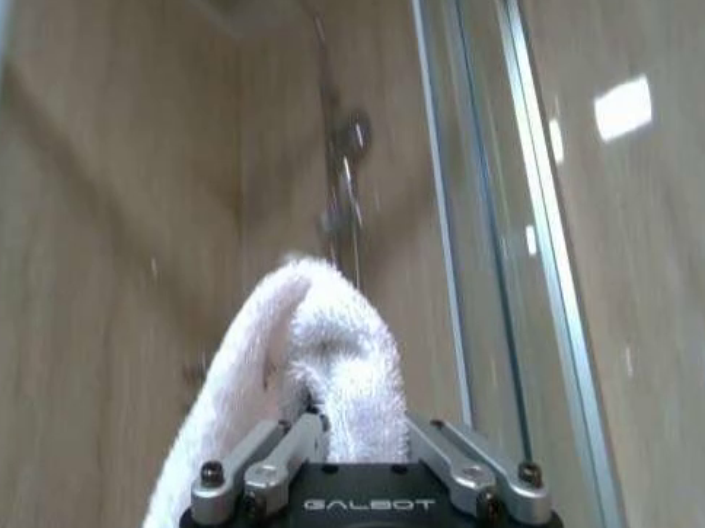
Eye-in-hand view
Prompt: If I'm looking through this camera, how far away is pixel x=485, y=281?
[A] 104 cm [B] 54 cm [C] 15 cm [D] 28 cm
Response: B

Prompt: Camera-to-pixel x=48, y=44 range?
[A] 65 cm [B] 26 cm [C] 41 cm [D] 104 cm
Response: D

Prompt: Give the 3D distance separating pixel x=562, y=104 and pixel x=491, y=234.
[A] 28 cm [B] 48 cm
Response: B

